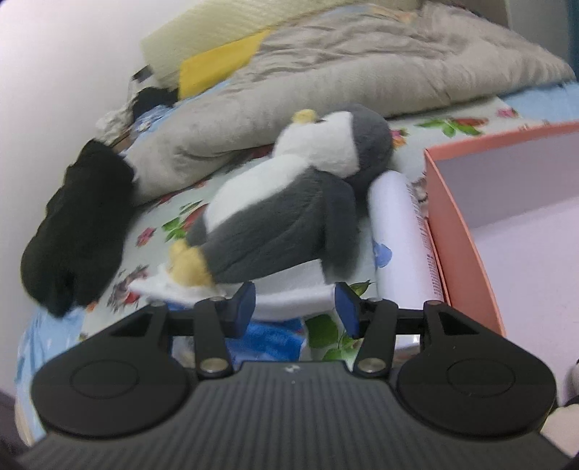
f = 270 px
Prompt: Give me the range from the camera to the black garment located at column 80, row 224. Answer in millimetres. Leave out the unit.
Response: 427

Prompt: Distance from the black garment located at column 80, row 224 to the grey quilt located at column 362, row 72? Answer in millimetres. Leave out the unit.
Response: 629

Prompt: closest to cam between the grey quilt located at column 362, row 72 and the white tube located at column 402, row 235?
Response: white tube

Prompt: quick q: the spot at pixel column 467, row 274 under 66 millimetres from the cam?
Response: nope

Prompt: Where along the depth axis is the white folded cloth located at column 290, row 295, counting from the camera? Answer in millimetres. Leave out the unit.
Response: 190

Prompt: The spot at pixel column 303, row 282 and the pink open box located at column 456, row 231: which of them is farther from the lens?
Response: spot at pixel column 303, row 282

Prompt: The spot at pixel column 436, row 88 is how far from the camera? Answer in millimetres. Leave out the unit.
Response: 387

